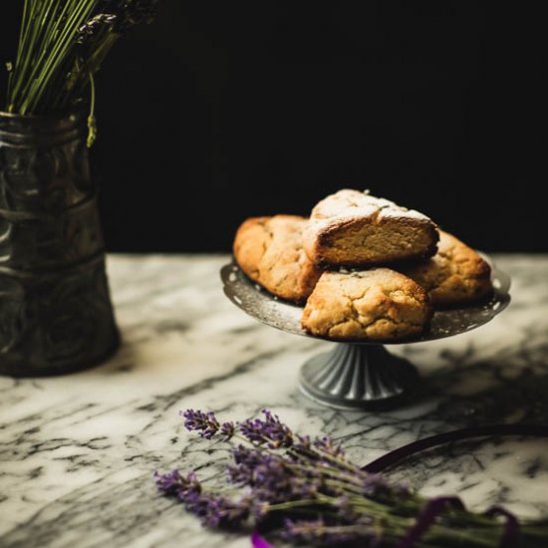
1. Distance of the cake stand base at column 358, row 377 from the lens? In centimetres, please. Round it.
It's roughly 88 cm from the lens.
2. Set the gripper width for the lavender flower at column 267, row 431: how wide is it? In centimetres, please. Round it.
2 cm, roughly.
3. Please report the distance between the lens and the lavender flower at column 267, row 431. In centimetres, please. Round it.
It's about 75 cm away.
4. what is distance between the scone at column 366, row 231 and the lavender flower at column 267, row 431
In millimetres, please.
Roughly 154 mm in a straight line.
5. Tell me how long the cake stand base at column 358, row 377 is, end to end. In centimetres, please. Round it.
around 9 cm
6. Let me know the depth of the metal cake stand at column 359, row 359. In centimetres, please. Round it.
About 88 cm.
